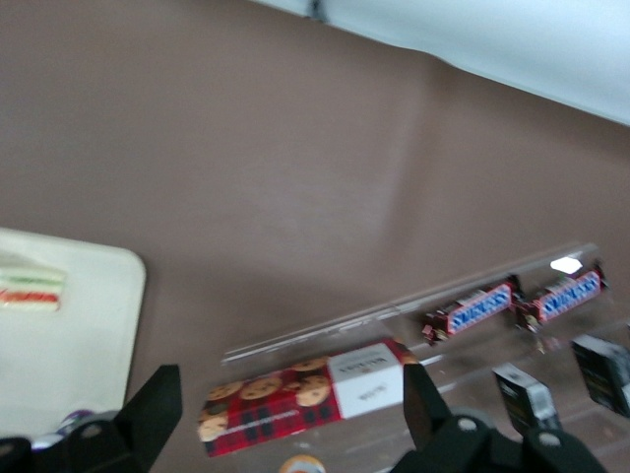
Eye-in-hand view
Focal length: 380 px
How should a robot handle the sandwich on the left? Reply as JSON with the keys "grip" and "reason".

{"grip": "gentle", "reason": "it could be squashed if squeezed hard"}

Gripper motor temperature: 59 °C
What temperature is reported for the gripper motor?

59 °C

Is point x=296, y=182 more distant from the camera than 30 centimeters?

yes

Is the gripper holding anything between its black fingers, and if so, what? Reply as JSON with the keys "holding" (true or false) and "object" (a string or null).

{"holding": false, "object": null}

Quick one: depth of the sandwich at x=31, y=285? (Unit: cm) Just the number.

47.1

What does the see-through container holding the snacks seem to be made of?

Clear plastic

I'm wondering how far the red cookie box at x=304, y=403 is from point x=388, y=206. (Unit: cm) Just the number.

26.7

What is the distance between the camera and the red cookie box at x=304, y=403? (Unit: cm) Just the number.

39.0

